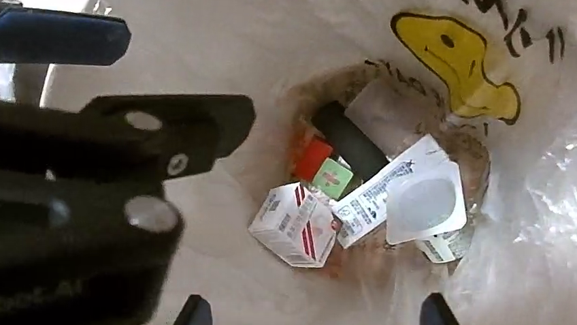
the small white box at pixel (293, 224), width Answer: Approximately 6.7 cm
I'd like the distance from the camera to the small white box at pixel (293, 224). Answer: Approximately 32.3 cm
